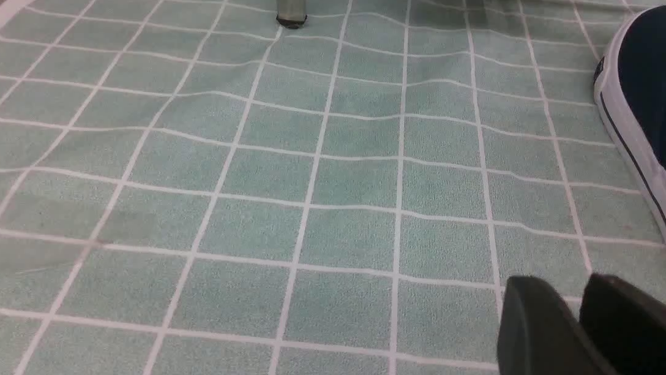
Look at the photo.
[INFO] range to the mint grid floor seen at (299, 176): 12 in.
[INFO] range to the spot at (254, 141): 13 in.
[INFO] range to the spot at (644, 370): 4 in.
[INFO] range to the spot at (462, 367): 9 in.
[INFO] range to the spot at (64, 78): 14 in.
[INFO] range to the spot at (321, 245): 11 in.
